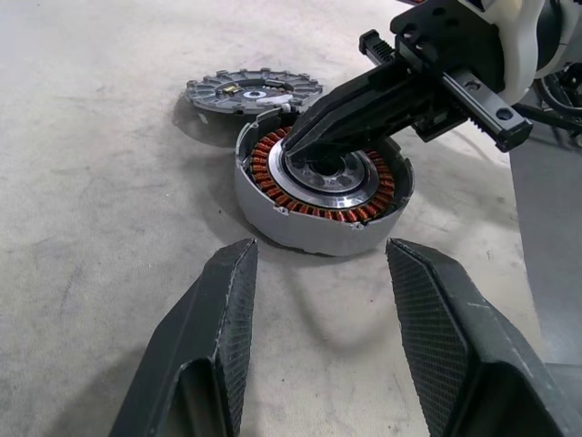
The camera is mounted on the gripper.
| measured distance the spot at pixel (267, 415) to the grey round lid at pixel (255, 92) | 0.196 m |
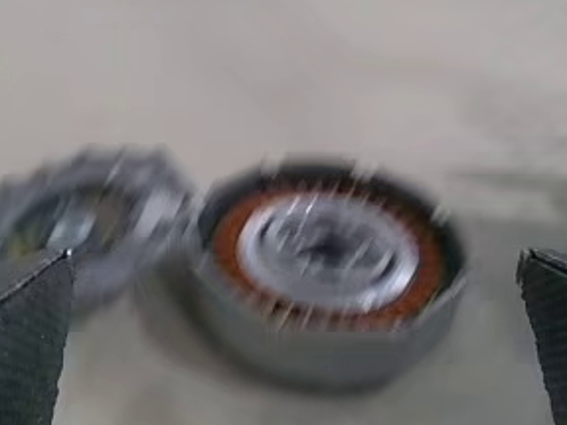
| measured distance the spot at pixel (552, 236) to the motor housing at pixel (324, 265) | 0.099 m |
